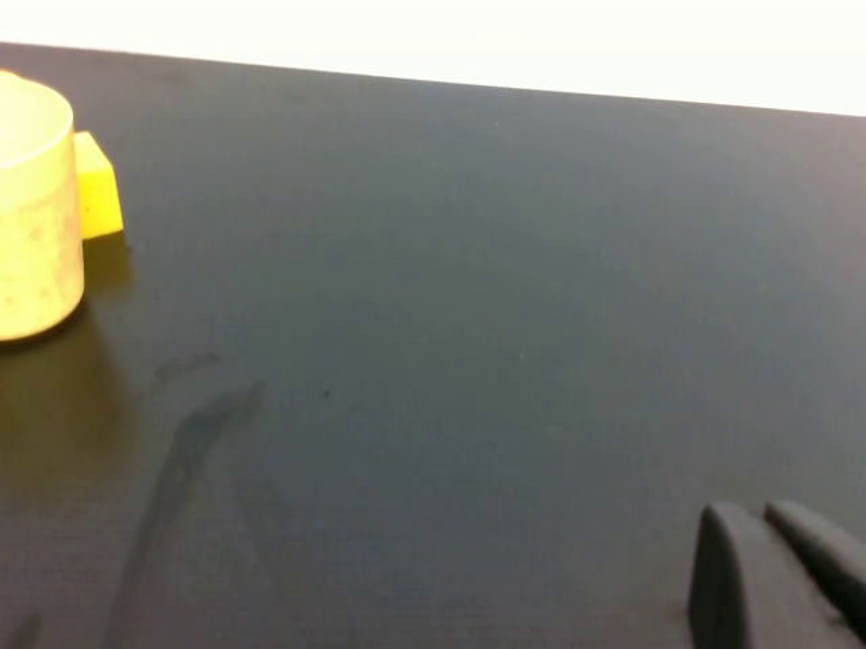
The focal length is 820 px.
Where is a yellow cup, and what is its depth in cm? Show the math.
Location: (34, 223)
Edge pixels: (41, 85), (41, 333)
Size in pixels = 333 - 85 = 248 px
Actual size ≈ 10.3 cm
Depth = focal length · actual size / size in pixels = 820 · 10.3 / 248 = 34.1 cm
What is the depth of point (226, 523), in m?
0.29
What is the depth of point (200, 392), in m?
0.33
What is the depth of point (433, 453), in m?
0.32
